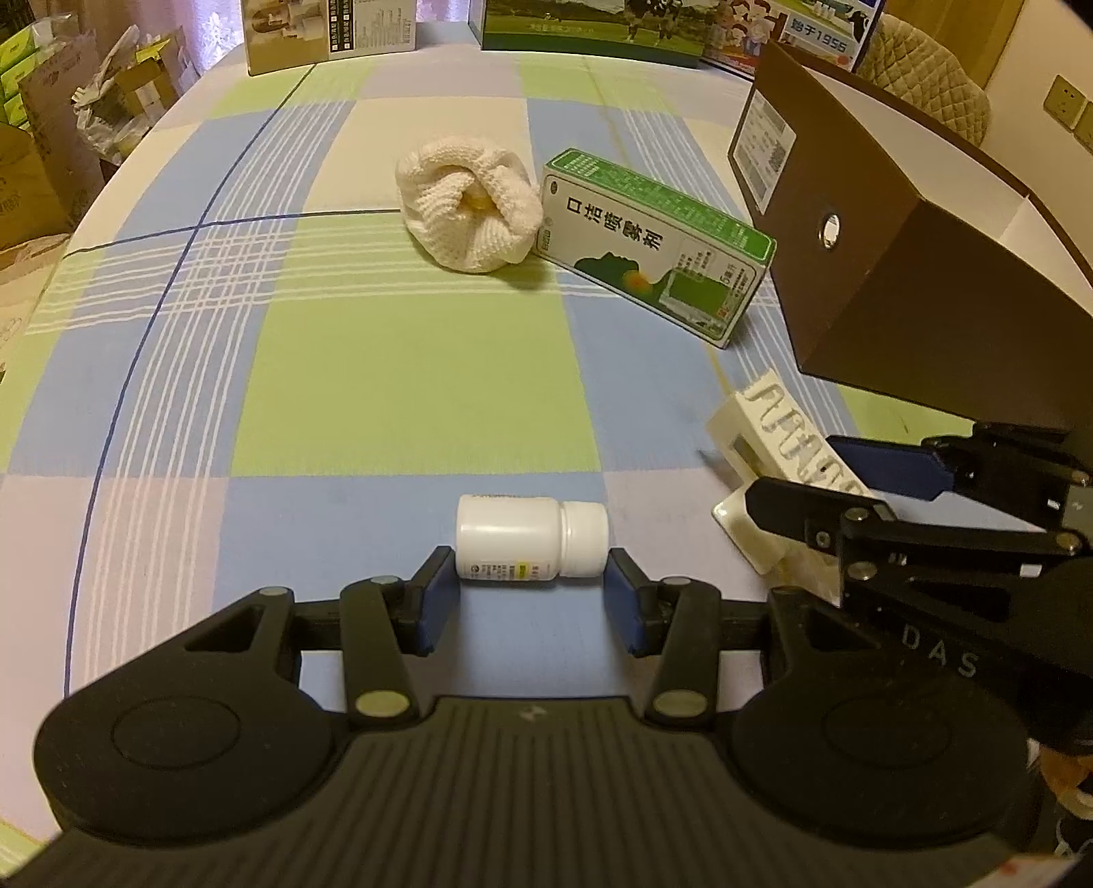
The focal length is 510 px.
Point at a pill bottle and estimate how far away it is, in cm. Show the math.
Position in the image: (506, 537)
Opposite edges: (456, 537), (609, 541)
Size in the image = sqrt((609 - 456)^2 + (541 - 537)^2) = 153 px
True size: about 4.6 cm
Depth = focal length * true size / size in the image = 510 * 4.6 / 153 = 15.3 cm
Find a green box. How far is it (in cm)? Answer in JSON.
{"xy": [654, 244], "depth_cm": 21.8}
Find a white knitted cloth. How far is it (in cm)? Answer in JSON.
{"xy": [472, 207], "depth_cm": 22.5}
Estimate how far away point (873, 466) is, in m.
0.153
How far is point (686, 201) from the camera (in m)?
0.214
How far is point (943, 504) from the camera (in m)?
0.210
